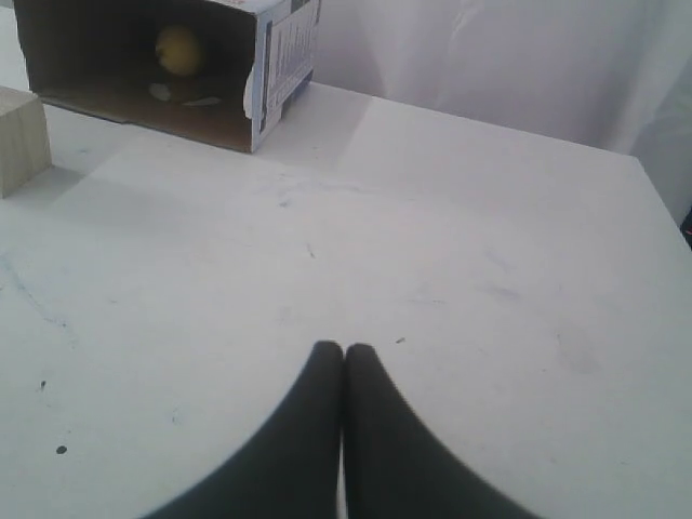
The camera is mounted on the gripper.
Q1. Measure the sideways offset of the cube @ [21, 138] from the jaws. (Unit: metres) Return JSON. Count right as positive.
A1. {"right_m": -0.247}

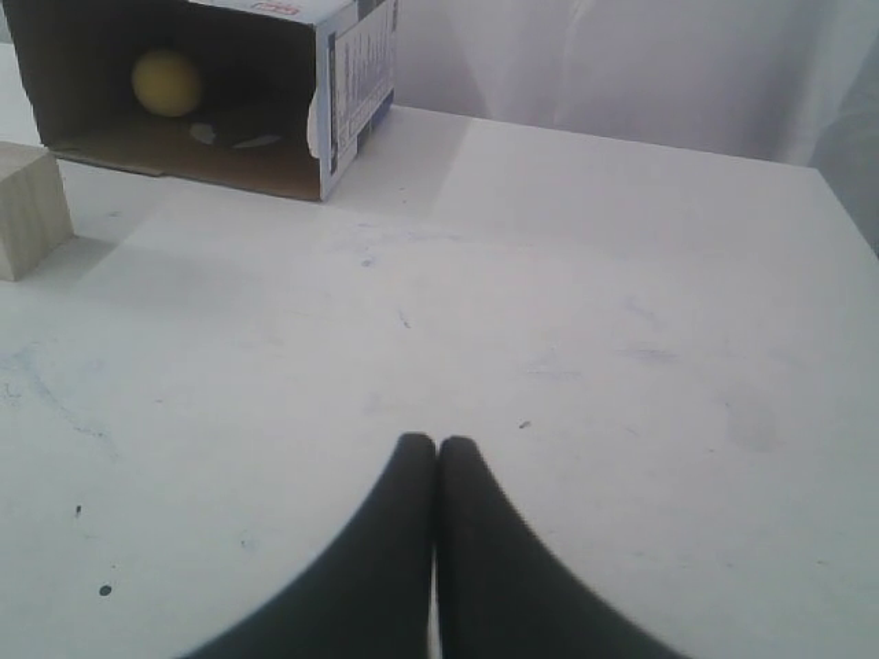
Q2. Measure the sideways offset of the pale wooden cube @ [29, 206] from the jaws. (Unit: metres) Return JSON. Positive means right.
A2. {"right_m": -0.247}

